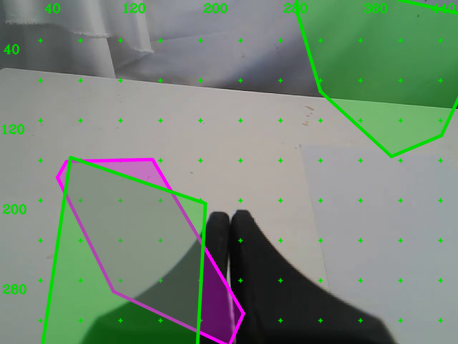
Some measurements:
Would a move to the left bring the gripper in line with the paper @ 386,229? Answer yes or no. No.
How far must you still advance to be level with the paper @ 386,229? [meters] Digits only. 0.248
